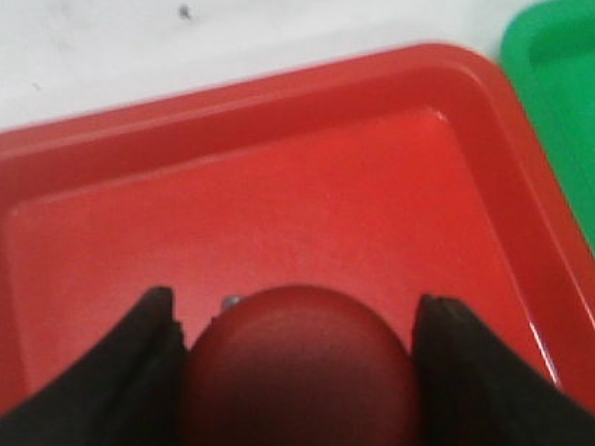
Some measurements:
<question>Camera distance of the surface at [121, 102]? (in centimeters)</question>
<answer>34.0 centimeters.</answer>
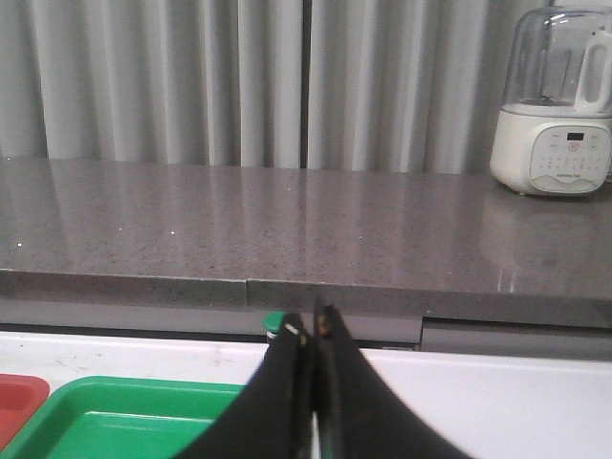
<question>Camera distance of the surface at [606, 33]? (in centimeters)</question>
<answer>80.4 centimeters.</answer>
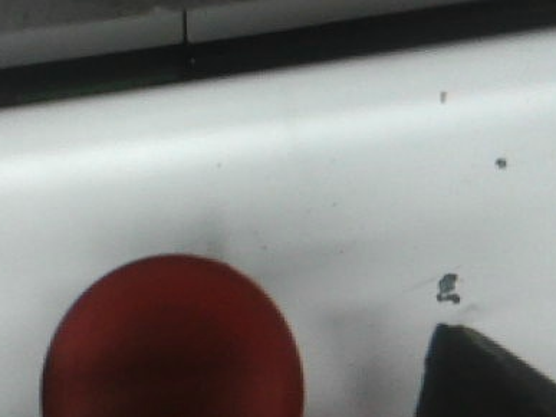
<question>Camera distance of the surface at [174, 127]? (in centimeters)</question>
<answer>18.4 centimeters.</answer>
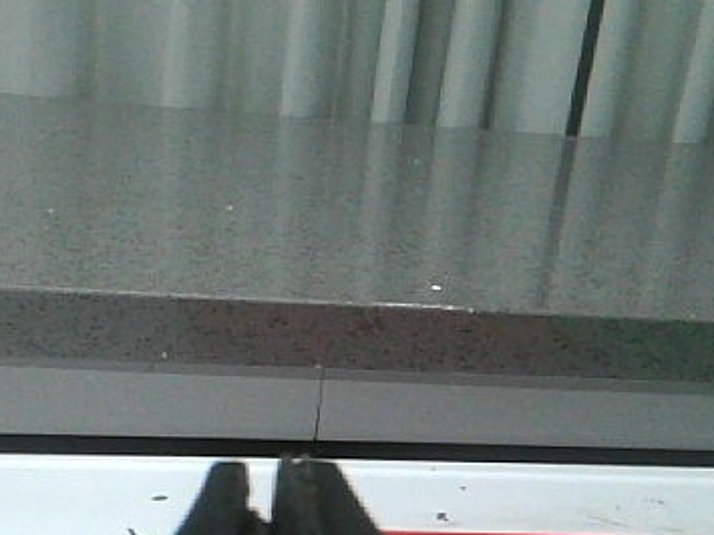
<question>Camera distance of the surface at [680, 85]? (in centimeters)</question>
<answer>108.6 centimeters.</answer>
